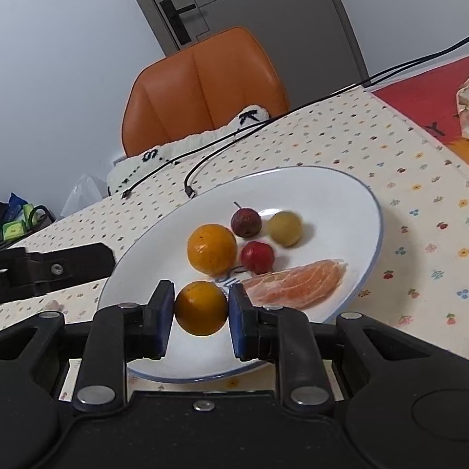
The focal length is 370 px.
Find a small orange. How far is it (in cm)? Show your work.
Location: (201, 307)
Edge pixels: (201, 280), (201, 336)
Size in the image = 336 - 280 = 56 px
Actual size ≈ 2.0 cm
Depth = focal length × actual size / size in the image = 370 × 2.0 / 56 = 13.2 cm
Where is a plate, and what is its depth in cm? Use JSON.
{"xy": [349, 193], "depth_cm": 23.6}
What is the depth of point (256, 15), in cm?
150.8
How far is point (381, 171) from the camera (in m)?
0.296
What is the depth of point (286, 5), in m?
1.480
